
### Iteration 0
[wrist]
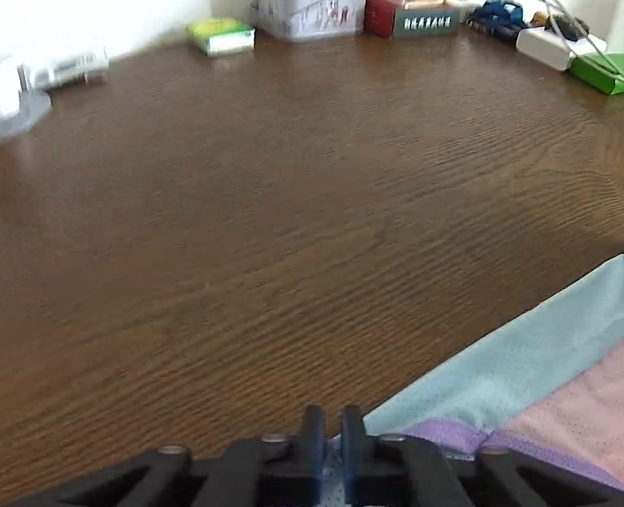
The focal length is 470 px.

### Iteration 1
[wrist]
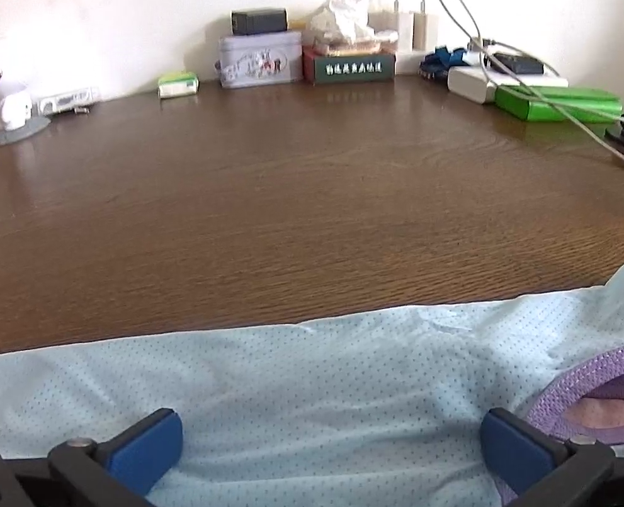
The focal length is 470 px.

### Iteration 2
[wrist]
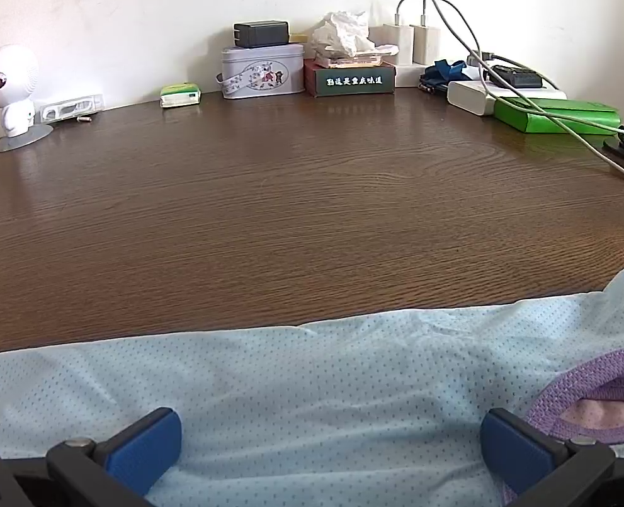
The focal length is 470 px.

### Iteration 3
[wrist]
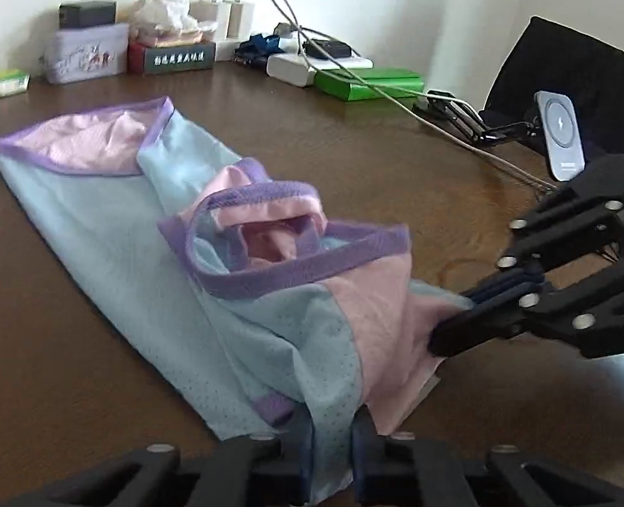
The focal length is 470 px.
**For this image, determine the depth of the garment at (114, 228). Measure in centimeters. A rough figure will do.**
About 26 centimetres.

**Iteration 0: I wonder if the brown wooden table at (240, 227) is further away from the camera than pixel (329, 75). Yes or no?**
No.

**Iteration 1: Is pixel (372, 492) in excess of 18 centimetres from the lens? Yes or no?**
No.

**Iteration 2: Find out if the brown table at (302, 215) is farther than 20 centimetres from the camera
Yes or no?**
Yes.

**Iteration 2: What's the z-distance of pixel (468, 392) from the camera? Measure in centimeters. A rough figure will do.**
About 15 centimetres.

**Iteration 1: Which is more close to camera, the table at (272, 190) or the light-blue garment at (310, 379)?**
The light-blue garment.

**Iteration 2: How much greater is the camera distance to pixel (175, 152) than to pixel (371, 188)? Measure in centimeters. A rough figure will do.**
About 8 centimetres.

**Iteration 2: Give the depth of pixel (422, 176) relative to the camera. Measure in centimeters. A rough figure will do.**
About 34 centimetres.

